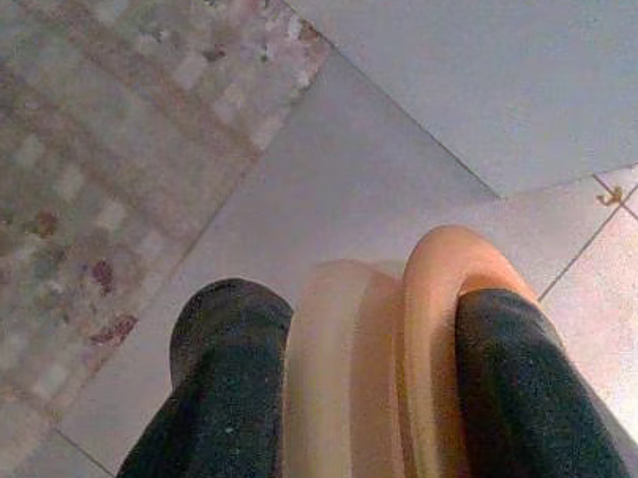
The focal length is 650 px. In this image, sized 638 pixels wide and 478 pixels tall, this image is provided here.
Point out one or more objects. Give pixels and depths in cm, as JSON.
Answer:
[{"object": "orange bowl", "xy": [378, 444], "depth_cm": 6.9}]

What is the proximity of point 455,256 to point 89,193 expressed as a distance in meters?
0.622

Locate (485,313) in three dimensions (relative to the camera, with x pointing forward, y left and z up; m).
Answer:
(0.078, -0.021, -0.009)

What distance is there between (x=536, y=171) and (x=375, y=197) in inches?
6.88

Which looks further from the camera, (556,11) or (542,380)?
(556,11)

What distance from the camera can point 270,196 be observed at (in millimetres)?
675

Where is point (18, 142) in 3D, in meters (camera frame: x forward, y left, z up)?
(0.657, 0.306, 0.098)

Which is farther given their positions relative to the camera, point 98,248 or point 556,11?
point 98,248

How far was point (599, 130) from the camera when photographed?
43.3cm

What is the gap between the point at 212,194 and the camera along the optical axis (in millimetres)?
671

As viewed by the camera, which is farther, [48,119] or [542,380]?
[48,119]

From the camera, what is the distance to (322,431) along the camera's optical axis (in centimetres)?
6.9

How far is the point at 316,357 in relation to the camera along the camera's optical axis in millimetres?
77

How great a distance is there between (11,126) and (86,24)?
5.08 inches

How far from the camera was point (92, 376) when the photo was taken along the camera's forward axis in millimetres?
661

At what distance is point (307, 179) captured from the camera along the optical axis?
0.678 metres

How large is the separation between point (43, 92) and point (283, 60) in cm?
24.7

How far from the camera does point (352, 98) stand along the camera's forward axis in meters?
0.680
